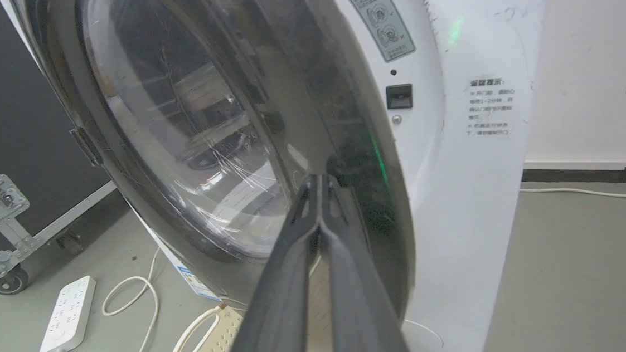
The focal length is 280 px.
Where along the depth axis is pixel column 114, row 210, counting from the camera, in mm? Approximately 1225mm
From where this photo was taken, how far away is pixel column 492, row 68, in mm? Approximately 188mm
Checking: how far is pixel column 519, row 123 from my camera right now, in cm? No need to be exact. Approximately 20cm
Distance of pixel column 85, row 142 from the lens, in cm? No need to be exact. Approximately 38cm
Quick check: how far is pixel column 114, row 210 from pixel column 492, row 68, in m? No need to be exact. Approximately 1.48m
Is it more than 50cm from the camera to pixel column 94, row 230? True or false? True
